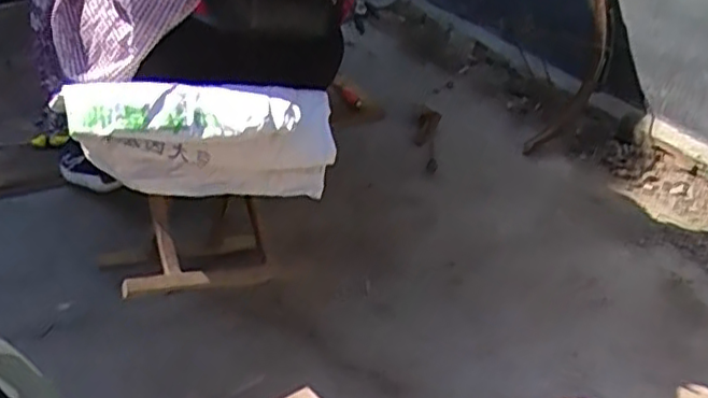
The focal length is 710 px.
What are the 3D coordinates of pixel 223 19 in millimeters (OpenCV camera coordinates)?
(-186, -255, 1005)

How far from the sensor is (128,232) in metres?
1.276

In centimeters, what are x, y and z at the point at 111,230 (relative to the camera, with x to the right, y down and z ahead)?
(-44.8, 5.9, 130.4)

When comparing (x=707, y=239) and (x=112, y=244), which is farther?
(x=707, y=239)

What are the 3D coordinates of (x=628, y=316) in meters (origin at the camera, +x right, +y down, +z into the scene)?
(0.481, 0.206, 1.236)

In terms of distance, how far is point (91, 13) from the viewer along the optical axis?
3.438 ft

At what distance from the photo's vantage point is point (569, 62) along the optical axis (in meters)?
1.578

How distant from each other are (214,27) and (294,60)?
129 millimetres

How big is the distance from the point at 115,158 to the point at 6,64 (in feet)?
3.491

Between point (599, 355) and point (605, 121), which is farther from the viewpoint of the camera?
point (605, 121)

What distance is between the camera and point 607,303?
127.9 cm

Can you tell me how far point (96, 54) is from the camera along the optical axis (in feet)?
3.432

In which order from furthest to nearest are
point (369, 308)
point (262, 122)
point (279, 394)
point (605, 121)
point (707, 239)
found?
point (605, 121) > point (707, 239) > point (369, 308) > point (279, 394) > point (262, 122)

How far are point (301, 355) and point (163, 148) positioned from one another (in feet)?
1.343

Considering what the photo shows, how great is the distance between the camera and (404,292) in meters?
1.287

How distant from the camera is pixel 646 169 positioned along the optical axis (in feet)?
5.433

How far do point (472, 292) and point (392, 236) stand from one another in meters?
0.246

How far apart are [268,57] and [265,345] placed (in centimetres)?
45.6

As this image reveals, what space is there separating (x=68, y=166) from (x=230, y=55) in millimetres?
586

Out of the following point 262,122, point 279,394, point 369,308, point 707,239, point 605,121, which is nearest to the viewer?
point 262,122

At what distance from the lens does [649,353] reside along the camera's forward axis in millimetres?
1169

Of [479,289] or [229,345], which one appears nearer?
[229,345]

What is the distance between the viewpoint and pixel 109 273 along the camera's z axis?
4.131 ft
